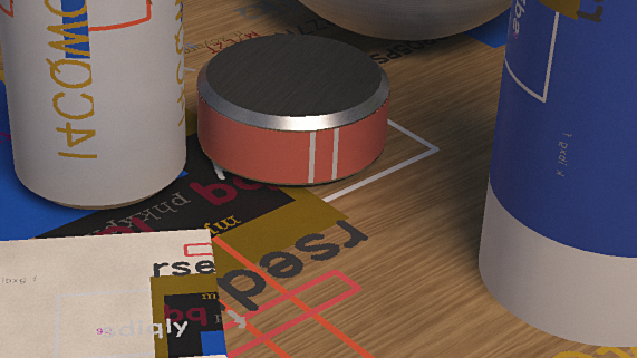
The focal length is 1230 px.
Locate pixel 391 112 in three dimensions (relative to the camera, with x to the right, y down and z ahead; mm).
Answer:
(34, -32, 583)

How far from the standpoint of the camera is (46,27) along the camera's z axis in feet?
1.50

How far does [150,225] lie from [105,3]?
97mm

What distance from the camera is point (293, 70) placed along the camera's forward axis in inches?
21.27

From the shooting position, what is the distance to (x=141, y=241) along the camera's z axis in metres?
0.45

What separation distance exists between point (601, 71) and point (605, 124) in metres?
0.02

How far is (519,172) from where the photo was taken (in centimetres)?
43.2

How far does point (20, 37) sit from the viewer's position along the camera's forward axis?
1.524 feet

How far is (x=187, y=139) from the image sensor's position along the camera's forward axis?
0.56 metres

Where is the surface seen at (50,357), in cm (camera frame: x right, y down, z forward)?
(-8.5, 5.7, 39.2)

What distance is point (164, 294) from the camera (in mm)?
420

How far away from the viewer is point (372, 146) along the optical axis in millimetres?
530

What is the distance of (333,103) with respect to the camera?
517 millimetres

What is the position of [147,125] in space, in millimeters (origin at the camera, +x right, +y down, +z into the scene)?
(-68, -21, 488)
